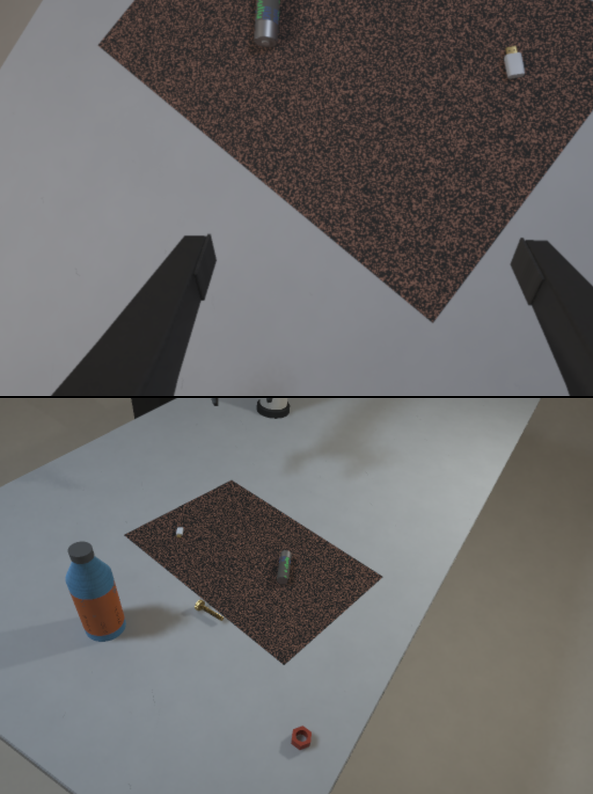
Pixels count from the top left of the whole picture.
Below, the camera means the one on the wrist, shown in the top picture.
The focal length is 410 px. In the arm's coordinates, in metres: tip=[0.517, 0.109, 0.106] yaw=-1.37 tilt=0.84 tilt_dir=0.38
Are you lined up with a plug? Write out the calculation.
Plug: pixel (514, 63)
Spot straight below the gripper: (392, 248)
Error right in the picture ~ 0.097 m
Error up in the picture ~ 0.144 m
Picture right, in the arm's axes = (cos(yaw), sin(yaw)) = (cos(-1.37), sin(-1.37)) = (0.199, -0.980)
Picture up, in the arm's axes = (-sin(yaw), cos(yaw)) = (0.980, 0.199)
Move = error right * picture right + error up * picture up = 0.097 * (0.199, -0.980) + 0.144 * (0.980, 0.199) = (0.160, -0.066) m
New position = tip + move = (0.517, 0.109) + (0.160, -0.066) = (0.677, 0.043) m
Length of the move = sqrt(0.160**2 + (-0.066)**2) = 0.173 m
Lined up (within 0.02 m)? 0.173 >= 0.02, so no
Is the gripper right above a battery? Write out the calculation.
Battery: pixel (267, 6)
Spot straight below the gripper: (392, 248)
Error right in the picture ~ -0.106 m
Error up in the picture ~ 0.208 m
Picture right, in the arm's axes = (cos(yaw), sin(yaw)) = (cos(-1.37), sin(-1.37)) = (0.199, -0.980)
Picture up, in the arm's axes = (-sin(yaw), cos(yaw)) = (0.980, 0.199)
Move = error right * picture right + error up * picture up = -0.106 * (0.199, -0.980) + 0.208 * (0.980, 0.199) = (0.183, 0.145) m
New position = tip + move = (0.517, 0.109) + (0.183, 0.145) = (0.700, 0.254) m
Length of the move = sqrt(0.183**2 + 0.145**2) = 0.233 m
Lined up (within 0.02 m)? 0.233 >= 0.02, so no
